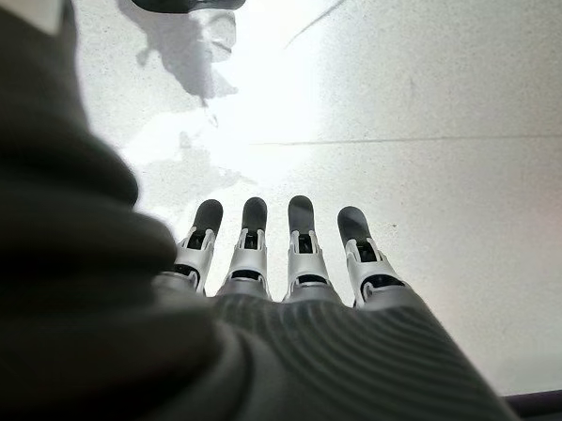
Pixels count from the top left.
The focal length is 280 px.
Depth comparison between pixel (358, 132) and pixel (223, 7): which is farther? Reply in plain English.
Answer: For pixel (358, 132) versus pixel (223, 7), the deeper object is pixel (358, 132).
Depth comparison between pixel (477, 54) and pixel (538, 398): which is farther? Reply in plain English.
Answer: For pixel (477, 54) versus pixel (538, 398), the deeper object is pixel (538, 398).
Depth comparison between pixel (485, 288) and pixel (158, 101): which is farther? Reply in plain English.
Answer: For pixel (485, 288) versus pixel (158, 101), the deeper object is pixel (485, 288).
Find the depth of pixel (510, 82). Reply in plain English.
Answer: Measured from the camera, pixel (510, 82) is 504 millimetres away.
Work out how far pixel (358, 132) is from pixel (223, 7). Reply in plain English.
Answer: The vector from pixel (358, 132) to pixel (223, 7) has a length of 302 millimetres.
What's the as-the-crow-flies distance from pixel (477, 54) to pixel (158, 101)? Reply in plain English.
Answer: Measured point to point, pixel (477, 54) and pixel (158, 101) are 536 millimetres apart.
